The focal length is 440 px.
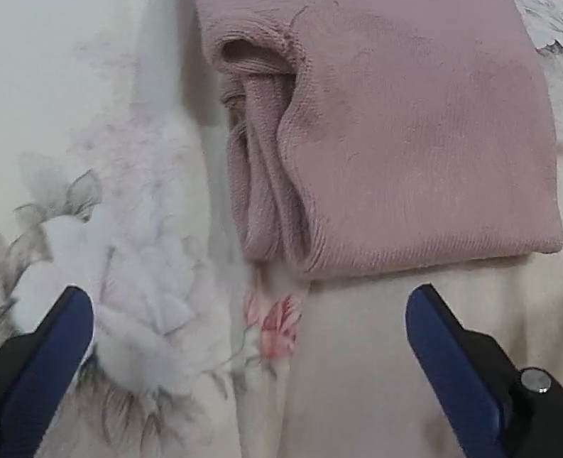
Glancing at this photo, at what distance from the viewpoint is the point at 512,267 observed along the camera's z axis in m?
0.27

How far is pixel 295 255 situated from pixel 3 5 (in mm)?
255

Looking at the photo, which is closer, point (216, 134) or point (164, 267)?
point (164, 267)

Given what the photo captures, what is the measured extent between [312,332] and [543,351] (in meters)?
0.18

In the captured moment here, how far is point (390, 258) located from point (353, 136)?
0.06 meters

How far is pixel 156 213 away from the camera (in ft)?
0.71

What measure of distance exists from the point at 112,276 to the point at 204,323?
2.01 inches

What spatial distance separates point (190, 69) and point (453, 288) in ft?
0.69

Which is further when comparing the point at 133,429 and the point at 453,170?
the point at 453,170

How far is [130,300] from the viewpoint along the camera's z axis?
0.665 ft

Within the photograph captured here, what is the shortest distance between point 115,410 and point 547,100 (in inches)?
12.70

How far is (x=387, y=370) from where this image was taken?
9.16 inches

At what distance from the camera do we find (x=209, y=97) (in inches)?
9.59

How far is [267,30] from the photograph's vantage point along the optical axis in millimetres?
193

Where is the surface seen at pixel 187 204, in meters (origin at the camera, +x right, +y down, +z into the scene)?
(-0.049, -0.012, 0.223)

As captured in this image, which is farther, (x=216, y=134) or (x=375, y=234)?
(x=216, y=134)

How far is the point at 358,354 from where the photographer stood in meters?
0.23

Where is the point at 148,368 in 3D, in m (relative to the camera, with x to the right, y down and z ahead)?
(-0.063, 0.069, 0.197)

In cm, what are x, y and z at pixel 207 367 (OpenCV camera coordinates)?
(-3.5, 6.9, 20.6)

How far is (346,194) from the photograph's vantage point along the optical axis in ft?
0.68

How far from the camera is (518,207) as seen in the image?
24.3 centimetres
